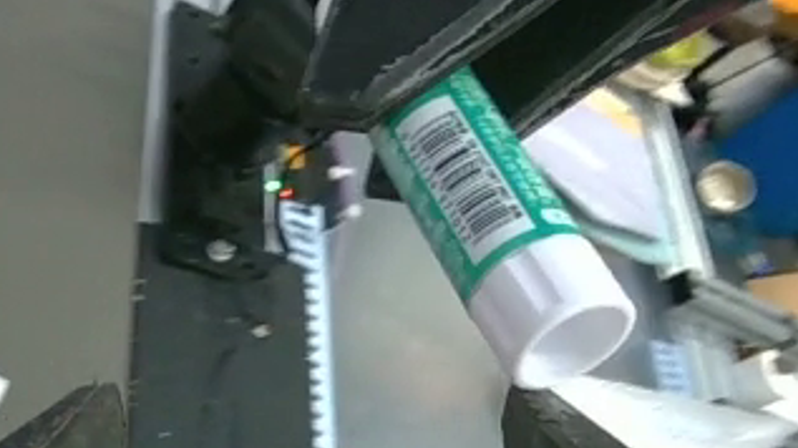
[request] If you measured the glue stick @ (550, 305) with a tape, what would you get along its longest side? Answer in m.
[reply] 0.046 metres
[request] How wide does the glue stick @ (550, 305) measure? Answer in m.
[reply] 0.018 metres
